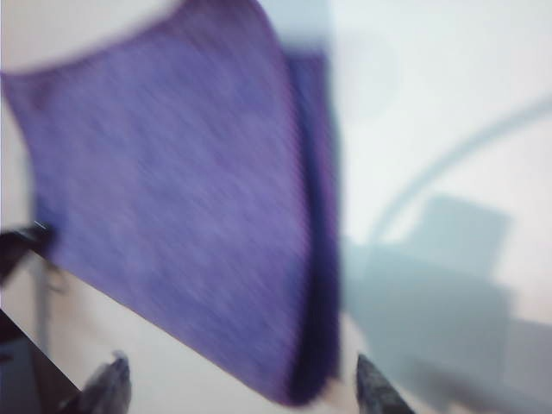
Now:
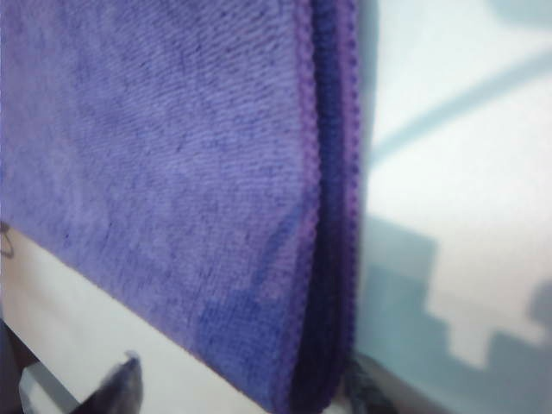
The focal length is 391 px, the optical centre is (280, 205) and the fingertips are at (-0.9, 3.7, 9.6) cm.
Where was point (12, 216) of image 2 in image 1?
[73, 264]
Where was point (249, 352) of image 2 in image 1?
[261, 358]
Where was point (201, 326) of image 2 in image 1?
[225, 342]
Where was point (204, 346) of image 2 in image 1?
[227, 356]
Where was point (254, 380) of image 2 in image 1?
[264, 378]
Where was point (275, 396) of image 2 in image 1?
[279, 389]
